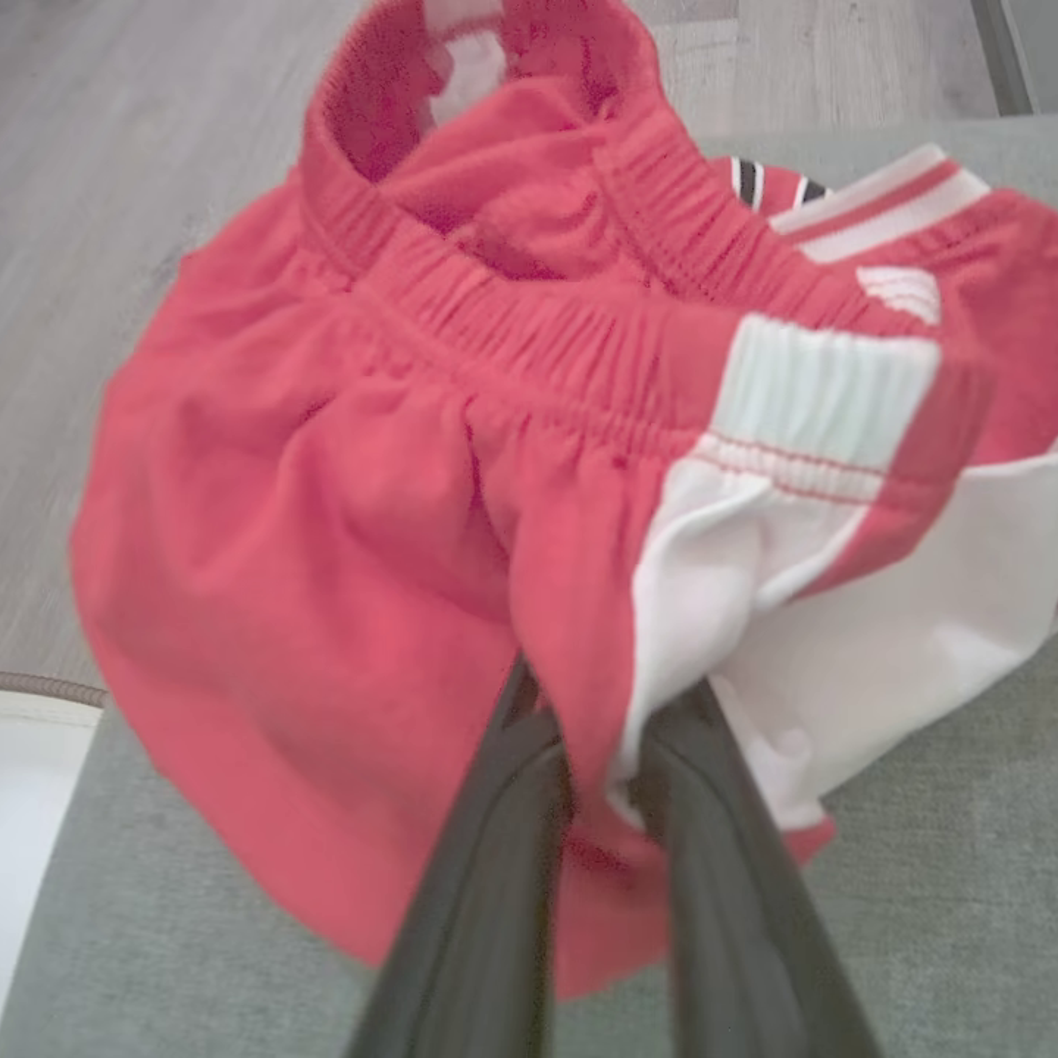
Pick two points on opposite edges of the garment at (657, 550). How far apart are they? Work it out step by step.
Actual size ~ 17.3 cm
Edge pixels: (219, 233), (907, 732)
Size in pixels = sqrt((907 - 219)**2 + (732 - 233)**2) = 850 px
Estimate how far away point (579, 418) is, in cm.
10.2
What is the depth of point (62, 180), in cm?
101.1
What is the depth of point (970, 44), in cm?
80.0
